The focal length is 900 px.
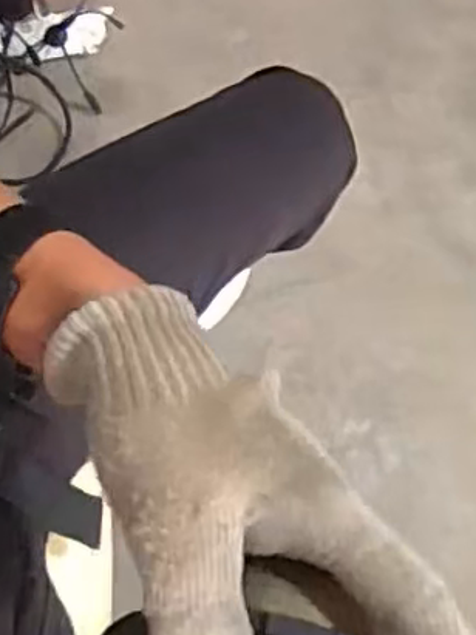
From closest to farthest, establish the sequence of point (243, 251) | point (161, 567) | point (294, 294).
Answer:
1. point (161, 567)
2. point (243, 251)
3. point (294, 294)

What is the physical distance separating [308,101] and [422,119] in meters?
0.581

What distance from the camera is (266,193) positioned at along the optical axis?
614 mm

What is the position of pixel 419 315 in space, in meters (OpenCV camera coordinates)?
(0.214, -0.008, 1.124)

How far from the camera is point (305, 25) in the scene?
3.889 ft

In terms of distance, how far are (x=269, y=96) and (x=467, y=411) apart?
23.19 inches

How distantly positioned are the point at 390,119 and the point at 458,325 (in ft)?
0.897

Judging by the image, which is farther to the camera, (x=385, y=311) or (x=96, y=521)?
(x=385, y=311)

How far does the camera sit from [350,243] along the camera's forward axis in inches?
43.77

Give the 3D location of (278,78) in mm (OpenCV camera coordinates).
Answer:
(31, -178, 654)

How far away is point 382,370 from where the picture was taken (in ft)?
3.610

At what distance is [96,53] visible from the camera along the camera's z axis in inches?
43.98

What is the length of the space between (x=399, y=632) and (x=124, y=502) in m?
0.092

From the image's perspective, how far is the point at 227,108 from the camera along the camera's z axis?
2.090 ft

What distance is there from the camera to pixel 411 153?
1.170 m

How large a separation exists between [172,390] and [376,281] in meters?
0.838

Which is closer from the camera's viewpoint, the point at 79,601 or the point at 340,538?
the point at 340,538

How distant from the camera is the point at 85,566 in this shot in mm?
644

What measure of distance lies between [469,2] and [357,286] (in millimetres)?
444

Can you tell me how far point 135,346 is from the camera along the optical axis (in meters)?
0.312

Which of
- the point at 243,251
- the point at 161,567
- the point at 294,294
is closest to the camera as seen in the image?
the point at 161,567

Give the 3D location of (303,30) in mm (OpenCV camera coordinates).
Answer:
(92, -389, 1186)
